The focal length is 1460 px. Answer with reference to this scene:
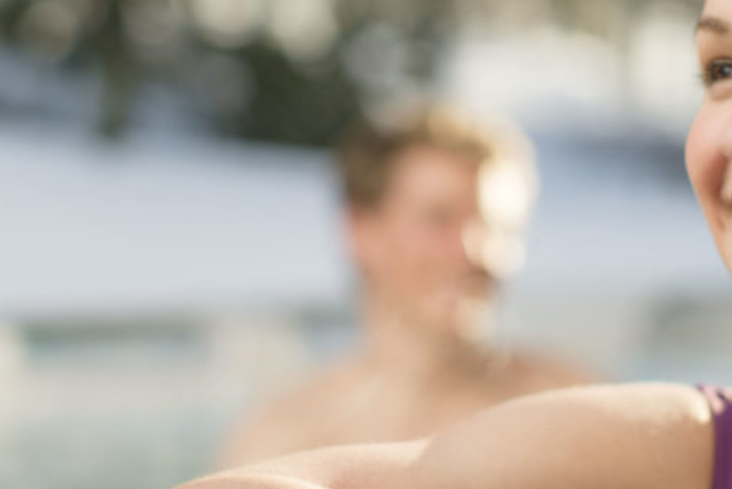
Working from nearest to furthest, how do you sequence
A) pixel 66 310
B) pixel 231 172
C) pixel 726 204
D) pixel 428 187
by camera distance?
pixel 726 204 < pixel 428 187 < pixel 66 310 < pixel 231 172

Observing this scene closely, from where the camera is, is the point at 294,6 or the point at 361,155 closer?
the point at 361,155

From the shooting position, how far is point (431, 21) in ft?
29.2

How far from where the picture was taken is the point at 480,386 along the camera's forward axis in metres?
2.42

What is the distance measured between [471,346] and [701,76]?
1448 mm

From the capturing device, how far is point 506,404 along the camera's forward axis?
1.08m

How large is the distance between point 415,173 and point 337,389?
0.43m

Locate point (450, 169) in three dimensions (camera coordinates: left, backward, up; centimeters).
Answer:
(-14, -236, 12)

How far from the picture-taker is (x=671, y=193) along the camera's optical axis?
29.8 ft

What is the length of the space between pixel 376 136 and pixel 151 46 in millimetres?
6741

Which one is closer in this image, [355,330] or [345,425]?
[345,425]

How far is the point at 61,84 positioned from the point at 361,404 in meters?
7.15

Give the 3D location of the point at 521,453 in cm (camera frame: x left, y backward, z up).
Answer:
(-11, -103, -15)

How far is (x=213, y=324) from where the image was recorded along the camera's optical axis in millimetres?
4157

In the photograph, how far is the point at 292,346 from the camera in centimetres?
418

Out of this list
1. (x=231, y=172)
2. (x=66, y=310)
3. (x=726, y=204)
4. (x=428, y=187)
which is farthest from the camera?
(x=231, y=172)

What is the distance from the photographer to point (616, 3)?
10960 millimetres

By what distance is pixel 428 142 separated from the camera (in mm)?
2387

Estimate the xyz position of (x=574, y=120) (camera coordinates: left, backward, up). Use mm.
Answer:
(-1616, -11213, 964)

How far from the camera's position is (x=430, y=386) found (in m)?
2.45

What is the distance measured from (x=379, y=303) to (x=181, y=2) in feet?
22.1

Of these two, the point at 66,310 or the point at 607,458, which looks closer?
the point at 607,458

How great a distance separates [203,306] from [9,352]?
26.6 inches
